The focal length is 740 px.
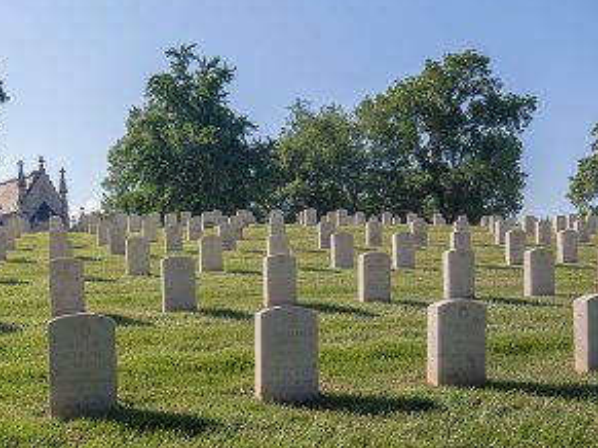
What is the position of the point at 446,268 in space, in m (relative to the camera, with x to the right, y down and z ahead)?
(2.48, 0.73, 13.13)

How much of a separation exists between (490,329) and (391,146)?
41.6m

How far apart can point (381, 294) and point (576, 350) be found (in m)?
4.66

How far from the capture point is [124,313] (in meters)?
10.8

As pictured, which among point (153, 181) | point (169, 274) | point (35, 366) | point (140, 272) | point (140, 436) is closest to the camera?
point (140, 436)

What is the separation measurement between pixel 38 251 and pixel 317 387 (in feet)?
53.5

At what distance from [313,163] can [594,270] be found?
35088mm

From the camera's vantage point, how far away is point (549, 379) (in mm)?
7603

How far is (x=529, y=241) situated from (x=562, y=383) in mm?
18379

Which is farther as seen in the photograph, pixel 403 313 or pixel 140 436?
pixel 403 313

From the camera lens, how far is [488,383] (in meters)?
7.44

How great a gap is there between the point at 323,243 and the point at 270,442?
57.3 feet

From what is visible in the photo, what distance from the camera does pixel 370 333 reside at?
9.66 metres

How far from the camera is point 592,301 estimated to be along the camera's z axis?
8.01 m

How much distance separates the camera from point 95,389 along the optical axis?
235 inches

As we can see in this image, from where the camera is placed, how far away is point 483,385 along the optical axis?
737 centimetres

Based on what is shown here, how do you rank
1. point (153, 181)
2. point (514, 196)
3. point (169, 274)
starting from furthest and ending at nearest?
point (514, 196) > point (153, 181) > point (169, 274)

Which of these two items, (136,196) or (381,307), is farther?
(136,196)

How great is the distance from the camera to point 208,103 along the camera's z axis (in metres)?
39.0

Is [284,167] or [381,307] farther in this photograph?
[284,167]

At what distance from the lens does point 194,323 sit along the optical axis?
1006cm

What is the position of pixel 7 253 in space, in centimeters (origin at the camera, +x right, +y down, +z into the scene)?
(-810, 84, 1989)

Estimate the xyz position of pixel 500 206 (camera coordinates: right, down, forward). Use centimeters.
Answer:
(1268, -120, 4913)
